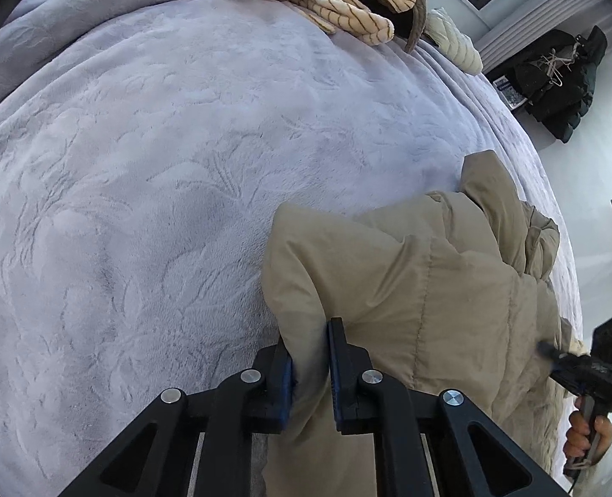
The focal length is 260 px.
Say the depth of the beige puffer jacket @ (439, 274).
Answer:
12.2 cm
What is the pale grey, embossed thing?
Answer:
A bedspread or blanket
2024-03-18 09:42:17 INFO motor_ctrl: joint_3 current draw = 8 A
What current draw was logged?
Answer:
The logged current draw was 8 A.
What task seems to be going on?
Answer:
Handling or folding a garment
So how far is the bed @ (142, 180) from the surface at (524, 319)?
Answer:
28.3 cm
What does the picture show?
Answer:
Black gripper jaws are at a beige garment lying on a pale, textured bedspread, with another gripper at the right edge.
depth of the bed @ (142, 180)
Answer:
12.7 cm
